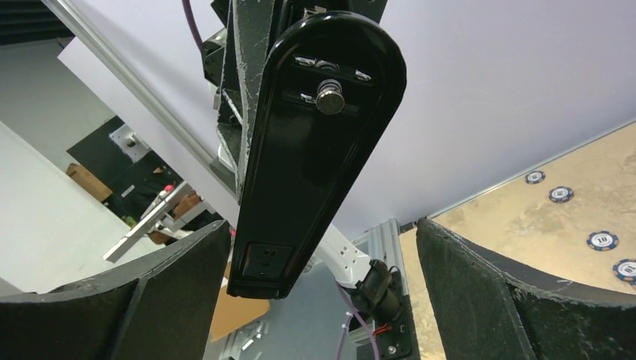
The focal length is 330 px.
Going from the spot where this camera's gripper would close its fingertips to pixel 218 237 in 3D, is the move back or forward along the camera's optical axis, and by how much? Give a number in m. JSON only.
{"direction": "back", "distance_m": 0.018}

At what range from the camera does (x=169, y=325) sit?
91 mm

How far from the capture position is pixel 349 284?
1.922 feet

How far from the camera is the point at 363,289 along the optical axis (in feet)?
1.922

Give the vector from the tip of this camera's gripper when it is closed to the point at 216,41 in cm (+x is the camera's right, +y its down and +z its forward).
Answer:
(-9.5, -15.5, 14.4)

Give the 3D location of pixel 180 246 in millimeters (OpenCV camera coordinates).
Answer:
(-46, 20, 105)

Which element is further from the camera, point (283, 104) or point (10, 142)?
point (10, 142)

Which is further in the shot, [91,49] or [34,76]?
[34,76]

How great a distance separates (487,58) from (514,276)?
72.5 cm

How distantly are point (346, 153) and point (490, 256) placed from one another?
5.3cm

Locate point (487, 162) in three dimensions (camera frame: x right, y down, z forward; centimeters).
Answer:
(40.2, -5.4, 79.6)

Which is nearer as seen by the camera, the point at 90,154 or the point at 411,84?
the point at 411,84

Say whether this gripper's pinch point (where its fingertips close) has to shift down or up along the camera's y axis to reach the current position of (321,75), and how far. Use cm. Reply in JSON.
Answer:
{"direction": "up", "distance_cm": 5.4}

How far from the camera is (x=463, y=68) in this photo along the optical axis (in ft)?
2.272

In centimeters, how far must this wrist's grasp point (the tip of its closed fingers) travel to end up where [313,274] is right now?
83.4

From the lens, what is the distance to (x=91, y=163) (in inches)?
41.46

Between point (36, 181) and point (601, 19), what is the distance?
3.159 meters

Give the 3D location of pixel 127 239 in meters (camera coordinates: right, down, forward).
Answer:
(-0.732, 0.205, 1.200)

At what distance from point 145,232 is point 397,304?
3.283ft

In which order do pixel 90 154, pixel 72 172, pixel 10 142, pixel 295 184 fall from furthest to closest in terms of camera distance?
1. pixel 72 172
2. pixel 10 142
3. pixel 90 154
4. pixel 295 184

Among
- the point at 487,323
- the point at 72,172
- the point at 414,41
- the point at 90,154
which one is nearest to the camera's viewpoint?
the point at 487,323

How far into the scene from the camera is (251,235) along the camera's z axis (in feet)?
0.443

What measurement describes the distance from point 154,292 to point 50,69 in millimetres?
3934

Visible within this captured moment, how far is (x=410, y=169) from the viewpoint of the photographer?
2.710ft

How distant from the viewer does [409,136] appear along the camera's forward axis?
783mm

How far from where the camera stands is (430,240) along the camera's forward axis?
130 mm

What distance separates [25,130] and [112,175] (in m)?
2.145
